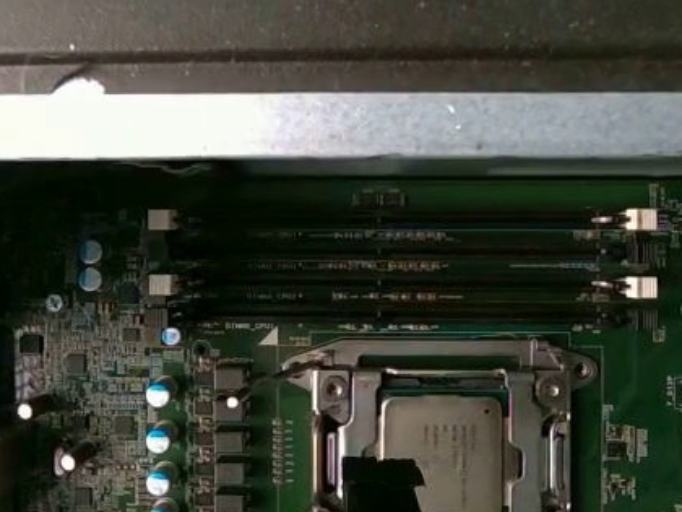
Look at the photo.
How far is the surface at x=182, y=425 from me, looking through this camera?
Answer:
21.9 cm
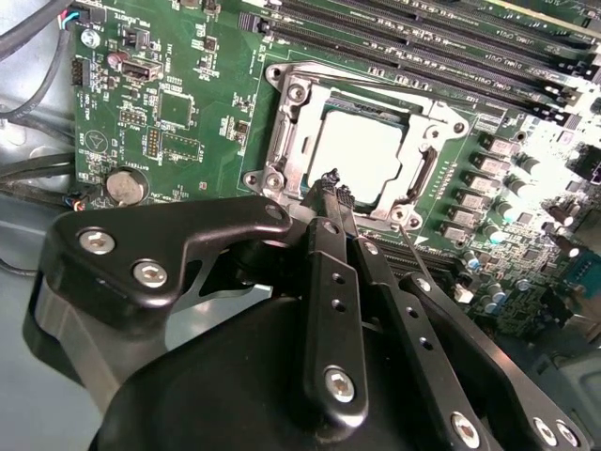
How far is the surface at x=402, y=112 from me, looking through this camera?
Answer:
18.0 cm
